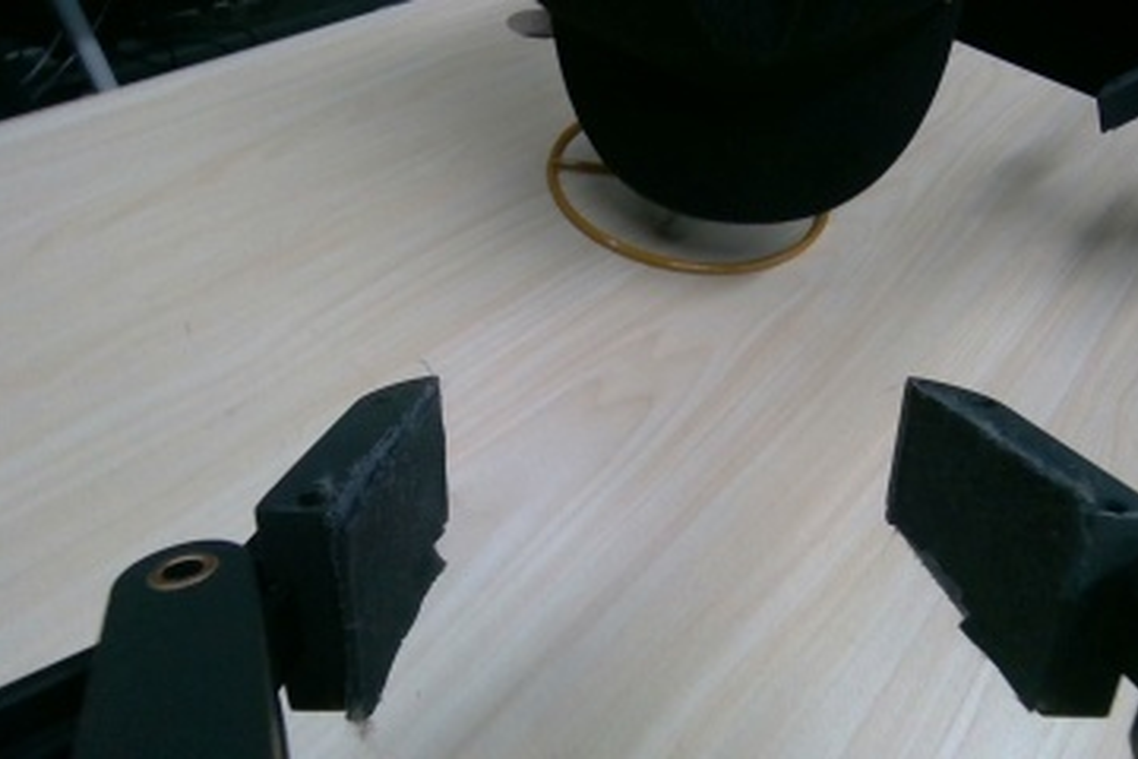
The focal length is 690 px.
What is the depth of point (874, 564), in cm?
25.2
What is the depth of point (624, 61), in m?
0.281
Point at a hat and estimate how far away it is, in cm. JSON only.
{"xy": [750, 102], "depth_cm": 27.1}
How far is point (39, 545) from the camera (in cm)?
22.7
